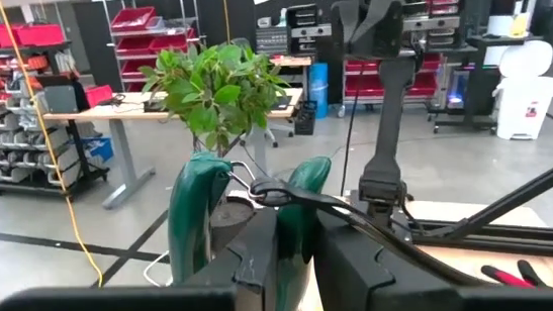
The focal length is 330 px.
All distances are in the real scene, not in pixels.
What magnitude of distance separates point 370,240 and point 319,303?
0.535m

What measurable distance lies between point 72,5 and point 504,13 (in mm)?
5662

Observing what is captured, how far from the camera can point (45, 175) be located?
2687mm

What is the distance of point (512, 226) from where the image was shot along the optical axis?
69.8 cm

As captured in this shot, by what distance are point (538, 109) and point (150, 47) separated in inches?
189.09

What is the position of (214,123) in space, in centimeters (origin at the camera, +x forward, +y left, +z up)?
(52.4, 9.9, 5.1)

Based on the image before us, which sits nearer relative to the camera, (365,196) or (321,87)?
(365,196)

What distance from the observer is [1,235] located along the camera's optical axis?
2260mm

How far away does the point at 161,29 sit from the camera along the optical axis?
183.01 inches

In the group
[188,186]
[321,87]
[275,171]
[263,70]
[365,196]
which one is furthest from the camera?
[321,87]

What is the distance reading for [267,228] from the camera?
86 mm

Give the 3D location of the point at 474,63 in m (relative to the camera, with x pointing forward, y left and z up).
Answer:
(3.605, -2.126, 0.993)

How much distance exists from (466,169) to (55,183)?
138.50 inches

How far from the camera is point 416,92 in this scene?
14.737 ft

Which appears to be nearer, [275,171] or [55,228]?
[55,228]

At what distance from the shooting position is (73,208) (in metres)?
2.561

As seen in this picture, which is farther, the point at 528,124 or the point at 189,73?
the point at 528,124

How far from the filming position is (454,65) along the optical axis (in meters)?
3.947

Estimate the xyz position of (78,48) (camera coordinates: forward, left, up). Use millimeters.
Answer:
(5176, 3186, 1714)

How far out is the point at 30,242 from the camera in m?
2.155

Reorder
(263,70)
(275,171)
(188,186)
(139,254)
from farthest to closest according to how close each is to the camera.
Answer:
1. (275,171)
2. (139,254)
3. (263,70)
4. (188,186)

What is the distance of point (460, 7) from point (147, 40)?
16.968 ft

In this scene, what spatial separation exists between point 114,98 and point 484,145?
11.549 ft
